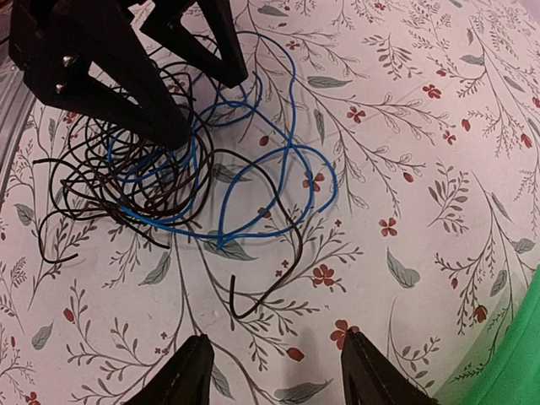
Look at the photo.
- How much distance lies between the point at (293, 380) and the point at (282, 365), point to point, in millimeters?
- 11 millimeters.
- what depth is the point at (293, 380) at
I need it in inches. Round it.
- 5 inches.
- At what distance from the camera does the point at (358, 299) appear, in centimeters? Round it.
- 15 centimeters.
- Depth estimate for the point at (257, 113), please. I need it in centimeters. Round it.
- 18 centimeters.
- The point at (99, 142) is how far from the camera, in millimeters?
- 190 millimeters.
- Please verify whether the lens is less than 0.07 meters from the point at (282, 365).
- No.
